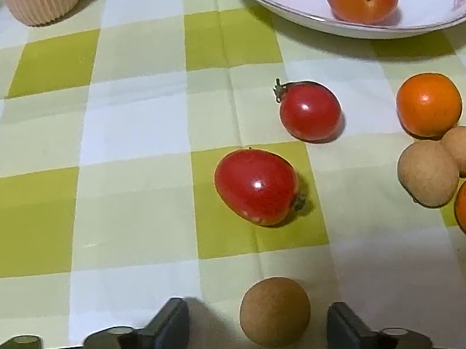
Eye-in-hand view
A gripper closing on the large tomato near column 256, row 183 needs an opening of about three centimetres.
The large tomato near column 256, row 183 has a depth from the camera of seventeen centimetres.
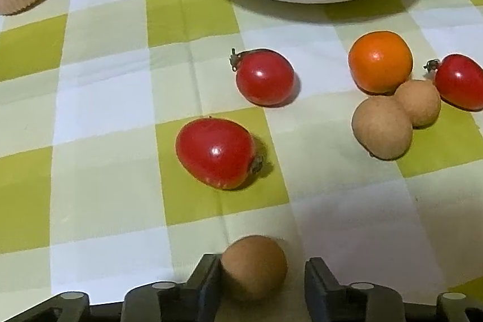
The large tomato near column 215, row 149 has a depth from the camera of seventeen centimetres.
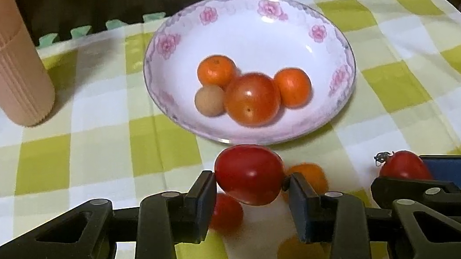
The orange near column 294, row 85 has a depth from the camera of twenty-six centimetres.
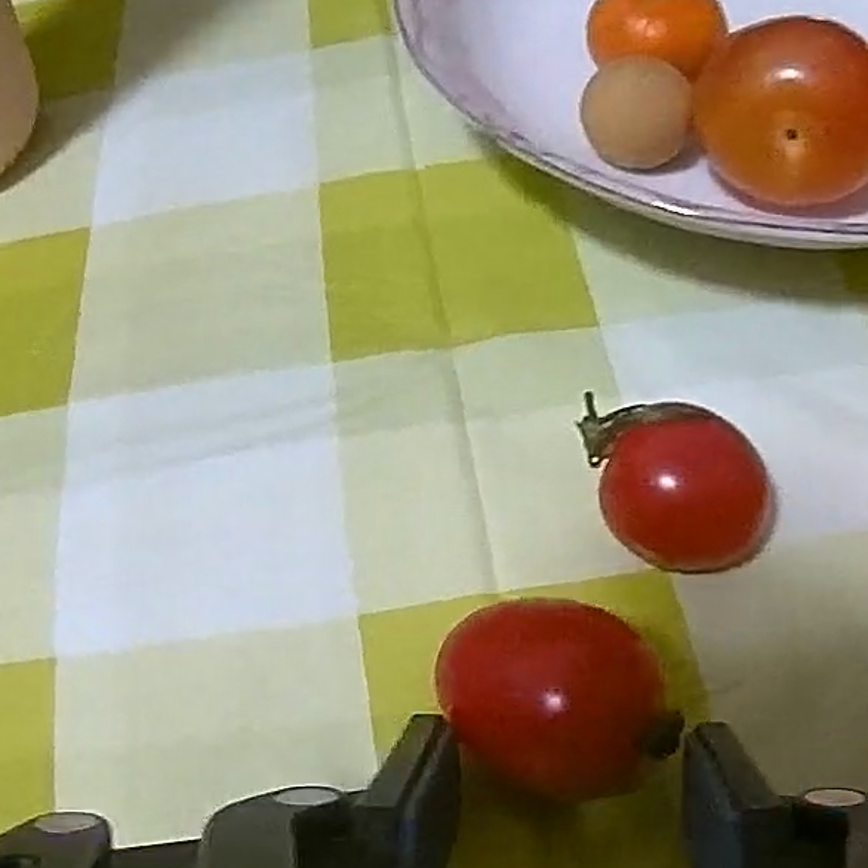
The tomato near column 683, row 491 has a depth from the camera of eighteen centimetres.
